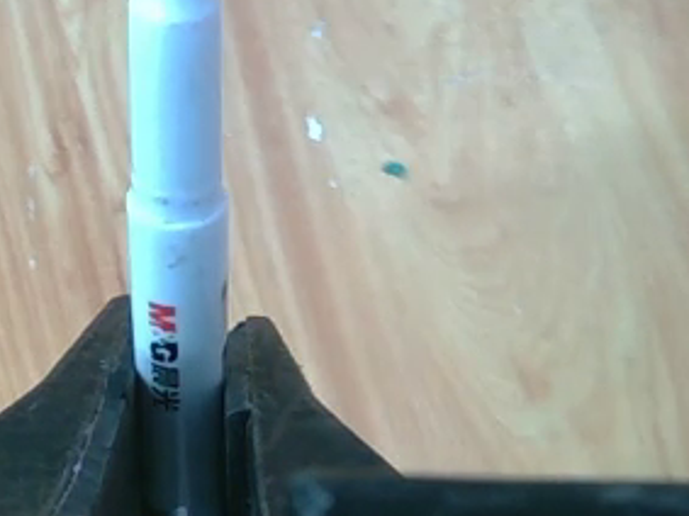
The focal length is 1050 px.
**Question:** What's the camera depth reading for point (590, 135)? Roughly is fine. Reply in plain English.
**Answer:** Depth: 0.25 m.

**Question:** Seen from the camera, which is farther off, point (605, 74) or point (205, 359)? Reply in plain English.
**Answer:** That's point (605, 74).

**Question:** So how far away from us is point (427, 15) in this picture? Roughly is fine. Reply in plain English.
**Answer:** Somewhere near 0.27 m.

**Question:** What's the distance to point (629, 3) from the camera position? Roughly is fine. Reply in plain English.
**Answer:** Approximately 0.25 m.

